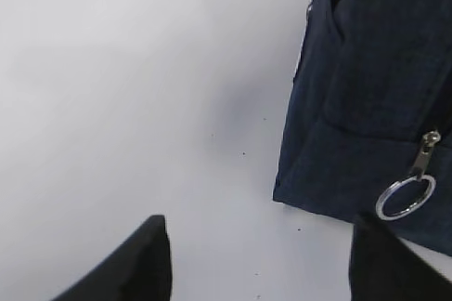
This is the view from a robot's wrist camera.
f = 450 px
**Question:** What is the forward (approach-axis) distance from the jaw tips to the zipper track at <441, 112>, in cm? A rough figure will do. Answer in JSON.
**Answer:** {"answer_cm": 7}

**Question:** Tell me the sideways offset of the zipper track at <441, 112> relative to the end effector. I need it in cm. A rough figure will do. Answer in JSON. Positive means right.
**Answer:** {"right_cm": 7}

